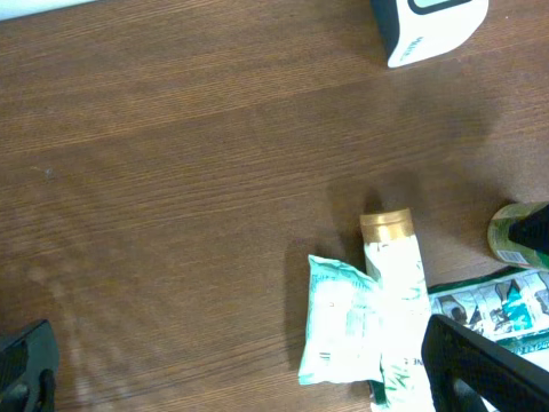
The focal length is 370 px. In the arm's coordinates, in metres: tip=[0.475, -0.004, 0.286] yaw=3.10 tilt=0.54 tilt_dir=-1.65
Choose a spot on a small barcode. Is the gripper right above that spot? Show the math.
Small barcode: pixel (511, 256)
Where the gripper would land: (234, 262)
Gap right in the picture ≈ 0.271 m
Gap up in the picture ≈ 0.010 m
Picture right, in the arm's axes = (cos(yaw), sin(yaw)) = (cos(3.10), sin(3.10)) = (-0.999, 0.042)
Picture up, in the arm's axes = (-sin(yaw), cos(yaw)) = (-0.042, -0.999)
Move = gap right × picture right + gap up × picture up = 0.271 × (-0.999, 0.042) + 0.010 × (-0.042, -0.999) = (-0.271, 0.001) m
Target = tip + move = (0.475, -0.004) + (-0.271, 0.001) = (0.204, -0.003) m
Length of the move = √((-0.271)² + 0.001²) = 0.271 m
Lined up (within 0.02 m)? 0.271 ≥ 0.02, so no
